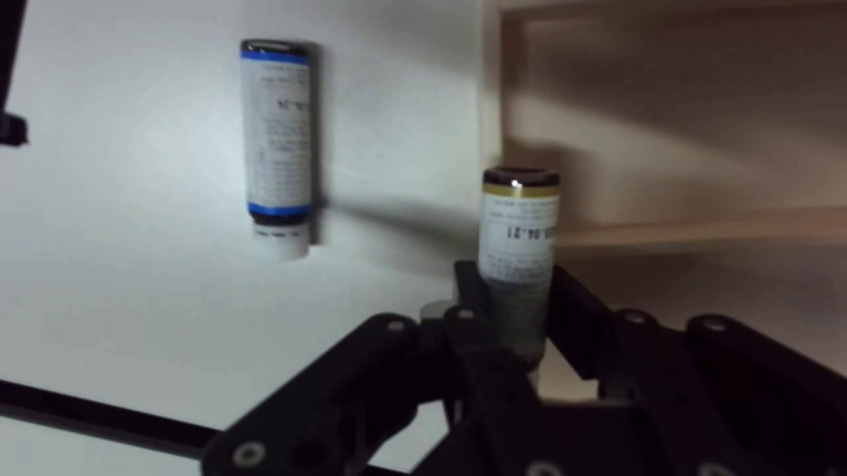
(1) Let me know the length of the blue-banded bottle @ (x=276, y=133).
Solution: 8.0 centimeters
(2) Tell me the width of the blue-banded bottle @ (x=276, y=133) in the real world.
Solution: 2.4 centimeters
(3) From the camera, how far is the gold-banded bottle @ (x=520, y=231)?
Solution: 14.3 centimeters
